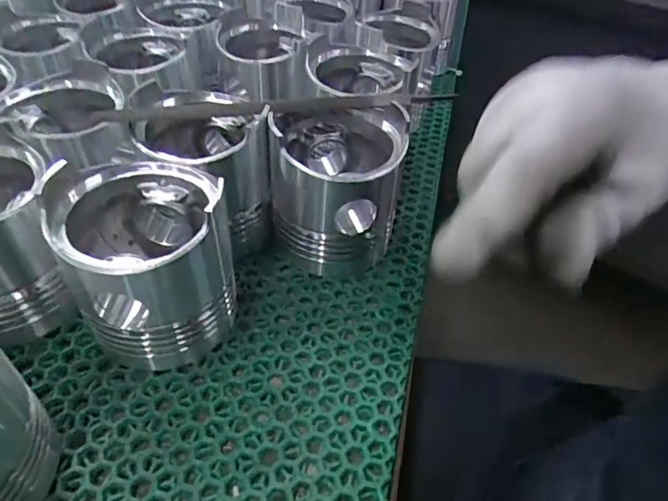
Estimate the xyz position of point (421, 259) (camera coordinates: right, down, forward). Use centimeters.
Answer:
(6.3, 0.7, 35.3)

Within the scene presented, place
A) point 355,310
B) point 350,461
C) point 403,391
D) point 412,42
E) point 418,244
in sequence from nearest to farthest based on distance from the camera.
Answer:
point 350,461 < point 403,391 < point 355,310 < point 418,244 < point 412,42

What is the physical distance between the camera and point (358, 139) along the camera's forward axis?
0.337 metres

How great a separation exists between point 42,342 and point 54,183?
0.099 metres

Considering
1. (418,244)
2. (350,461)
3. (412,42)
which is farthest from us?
(412,42)

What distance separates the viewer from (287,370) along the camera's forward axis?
280mm

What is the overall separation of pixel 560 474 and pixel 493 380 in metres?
0.096

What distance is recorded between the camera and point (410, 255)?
1.168 ft

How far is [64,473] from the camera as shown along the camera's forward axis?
23.1 centimetres

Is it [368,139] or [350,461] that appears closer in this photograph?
[350,461]

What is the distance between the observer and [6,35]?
0.375m

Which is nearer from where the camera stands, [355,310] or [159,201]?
[159,201]

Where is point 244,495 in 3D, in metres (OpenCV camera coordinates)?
(-0.042, 0.116, 0.231)

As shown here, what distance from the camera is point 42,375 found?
267 mm

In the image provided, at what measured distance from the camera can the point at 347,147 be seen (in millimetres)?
336

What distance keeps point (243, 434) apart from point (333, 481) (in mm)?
51

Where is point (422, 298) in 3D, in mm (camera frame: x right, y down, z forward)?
(58, 31, 322)

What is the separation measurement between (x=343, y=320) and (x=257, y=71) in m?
0.206

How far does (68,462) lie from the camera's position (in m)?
0.236

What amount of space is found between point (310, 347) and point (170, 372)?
8.0cm

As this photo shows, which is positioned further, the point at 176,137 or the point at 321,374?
the point at 176,137

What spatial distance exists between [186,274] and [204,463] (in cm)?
9.5

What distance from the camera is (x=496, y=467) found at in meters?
0.397
